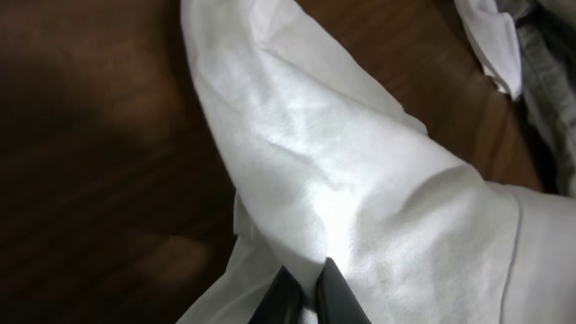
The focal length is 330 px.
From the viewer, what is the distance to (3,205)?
80 mm

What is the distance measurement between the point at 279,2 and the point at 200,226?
8.9cm

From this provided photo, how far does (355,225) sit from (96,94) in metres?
0.09

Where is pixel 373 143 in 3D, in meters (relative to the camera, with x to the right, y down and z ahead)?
(0.030, -0.007, 0.114)

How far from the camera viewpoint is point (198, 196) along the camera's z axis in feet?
0.34

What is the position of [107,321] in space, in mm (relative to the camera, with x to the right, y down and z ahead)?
(-46, 40, 86)

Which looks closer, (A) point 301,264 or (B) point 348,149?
(A) point 301,264

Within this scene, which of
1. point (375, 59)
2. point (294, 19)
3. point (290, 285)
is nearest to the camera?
point (290, 285)

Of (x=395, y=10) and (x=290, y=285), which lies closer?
(x=290, y=285)

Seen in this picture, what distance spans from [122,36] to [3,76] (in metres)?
0.03

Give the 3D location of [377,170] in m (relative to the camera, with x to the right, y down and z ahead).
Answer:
(0.031, 0.003, 0.114)

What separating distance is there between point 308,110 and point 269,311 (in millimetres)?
62

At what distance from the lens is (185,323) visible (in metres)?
0.09

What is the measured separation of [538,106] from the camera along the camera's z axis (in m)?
0.22

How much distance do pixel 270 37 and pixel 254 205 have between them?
0.06 metres

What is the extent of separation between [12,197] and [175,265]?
4.2cm

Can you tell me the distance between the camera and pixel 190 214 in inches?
3.98

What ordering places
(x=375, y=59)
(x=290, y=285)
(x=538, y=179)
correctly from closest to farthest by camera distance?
(x=290, y=285), (x=375, y=59), (x=538, y=179)

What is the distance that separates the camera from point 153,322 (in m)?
0.09

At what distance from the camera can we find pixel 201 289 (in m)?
0.10

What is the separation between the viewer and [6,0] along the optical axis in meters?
0.09

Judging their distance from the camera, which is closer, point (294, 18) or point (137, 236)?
point (137, 236)

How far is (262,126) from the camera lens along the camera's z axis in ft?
0.34
